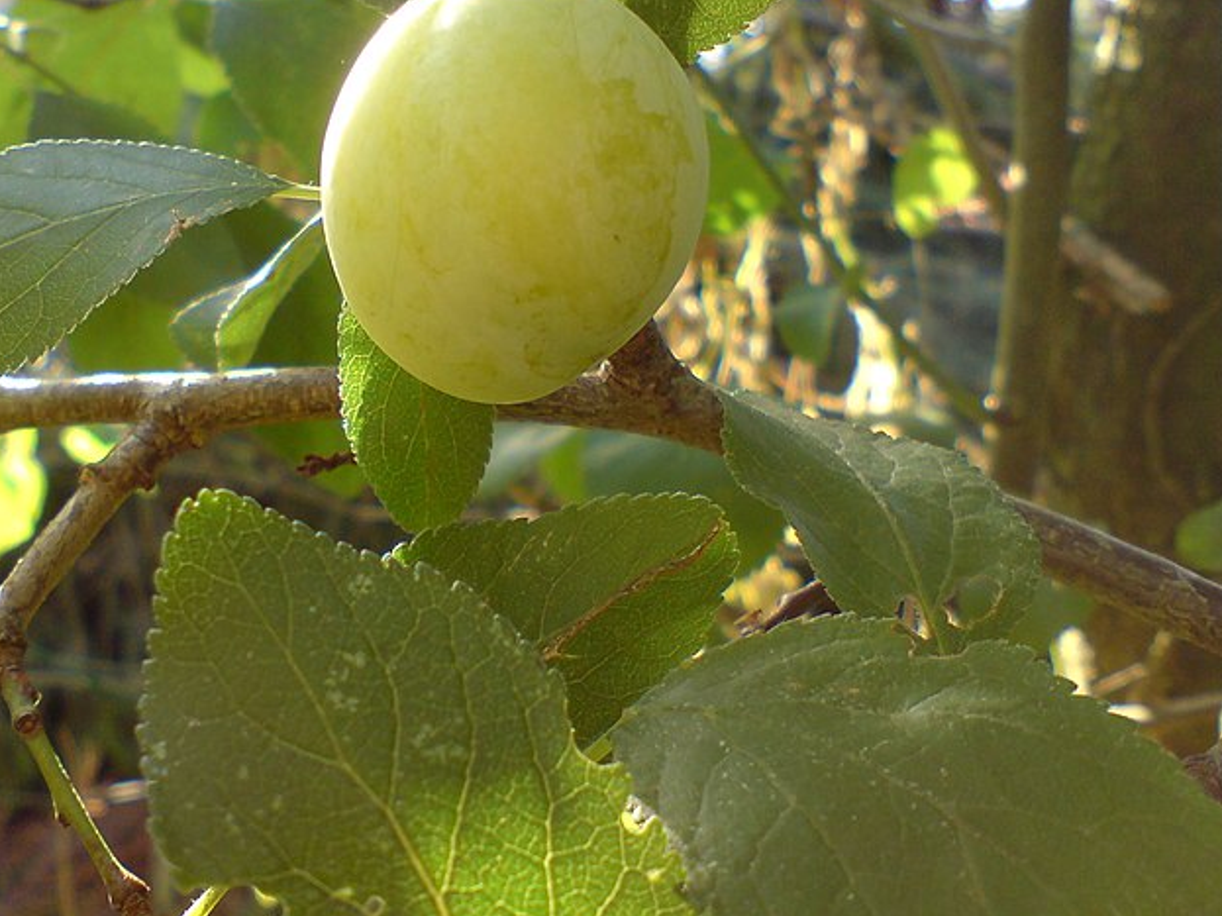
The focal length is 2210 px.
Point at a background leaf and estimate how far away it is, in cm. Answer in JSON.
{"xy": [597, 589], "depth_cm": 21.6}
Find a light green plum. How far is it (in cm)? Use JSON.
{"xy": [510, 183], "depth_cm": 19.4}
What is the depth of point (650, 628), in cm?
21.8
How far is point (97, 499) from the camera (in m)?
0.241
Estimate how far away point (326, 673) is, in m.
0.180
